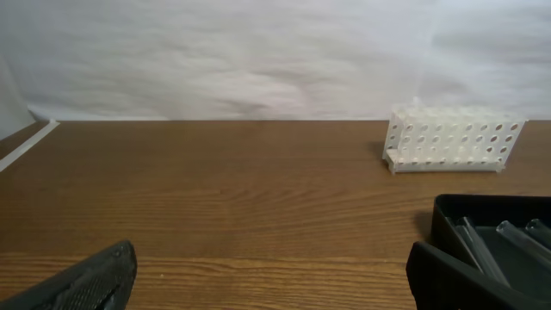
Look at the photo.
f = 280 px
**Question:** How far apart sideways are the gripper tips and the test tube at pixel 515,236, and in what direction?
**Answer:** right by 27.0 centimeters

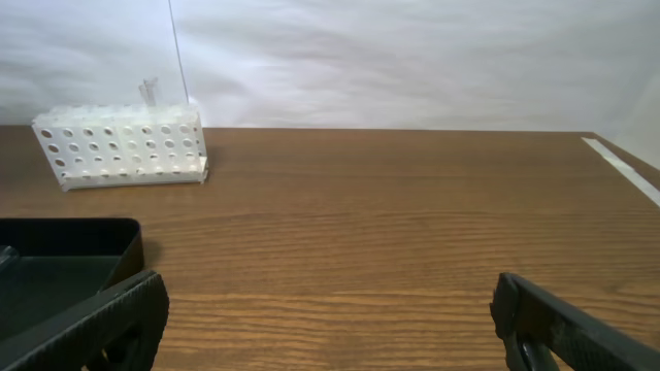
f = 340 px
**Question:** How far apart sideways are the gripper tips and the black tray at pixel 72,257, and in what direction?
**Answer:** left by 25.9 centimeters

